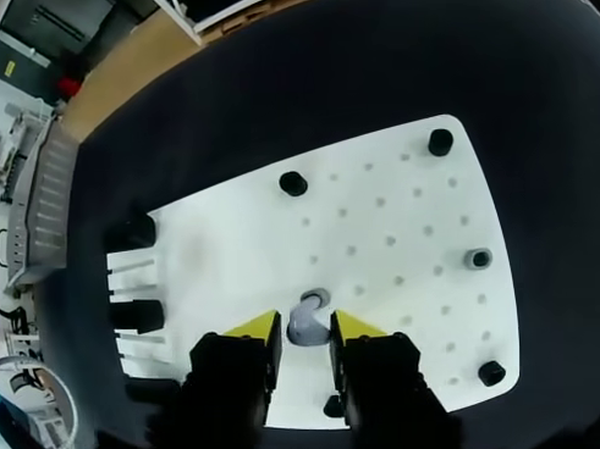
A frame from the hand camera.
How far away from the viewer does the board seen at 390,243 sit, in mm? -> 120 mm.
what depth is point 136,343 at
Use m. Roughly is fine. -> 0.17 m.
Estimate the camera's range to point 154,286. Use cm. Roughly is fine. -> 17 cm.
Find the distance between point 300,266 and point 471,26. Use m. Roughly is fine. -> 0.23 m.
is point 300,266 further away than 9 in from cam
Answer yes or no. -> No.
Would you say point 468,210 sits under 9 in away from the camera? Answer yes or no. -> Yes.
